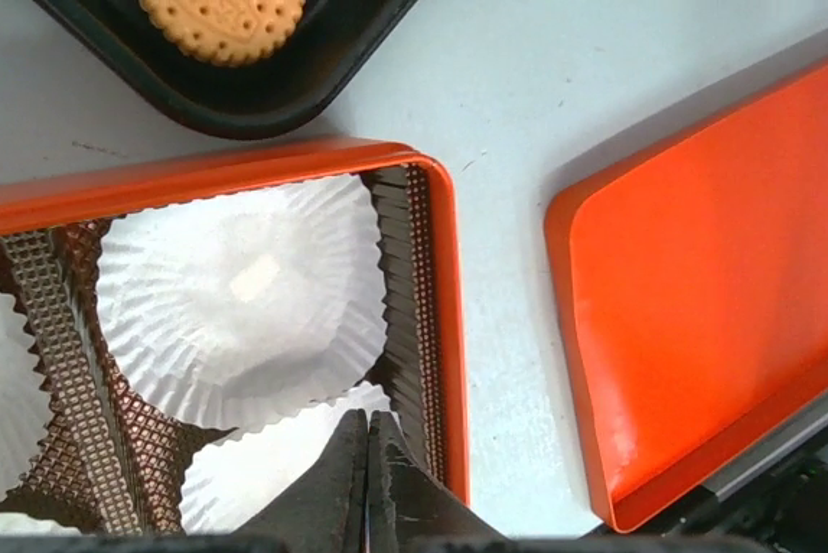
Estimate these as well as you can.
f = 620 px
Q1. Would taping a card over the right half of the image leave the black tray at (251,101) mostly uncovered?
A1. yes

Q2. Answer true or false: in the wrist camera view, the gripper is to the right of the orange lid at (756,249).
A2. false

